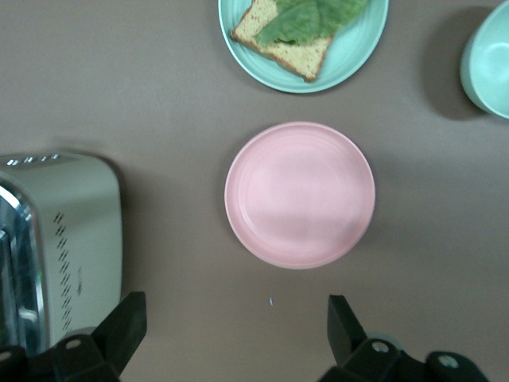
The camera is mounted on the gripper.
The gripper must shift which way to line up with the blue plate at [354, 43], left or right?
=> right
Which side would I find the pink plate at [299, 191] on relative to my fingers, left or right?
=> right
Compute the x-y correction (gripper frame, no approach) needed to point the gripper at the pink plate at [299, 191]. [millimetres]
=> right by 69 mm and up by 43 mm
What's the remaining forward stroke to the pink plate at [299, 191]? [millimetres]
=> ~270 mm
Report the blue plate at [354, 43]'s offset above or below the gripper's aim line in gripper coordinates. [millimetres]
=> up by 228 mm
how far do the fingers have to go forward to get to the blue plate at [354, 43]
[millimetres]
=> ~233 mm
